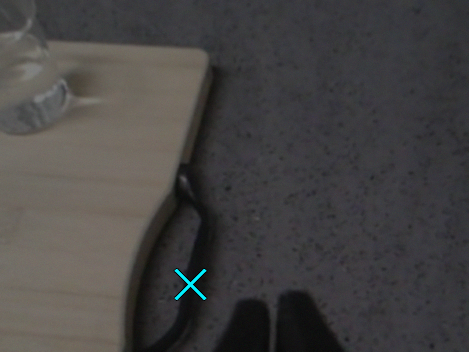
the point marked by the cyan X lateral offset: Left 3.6cm.
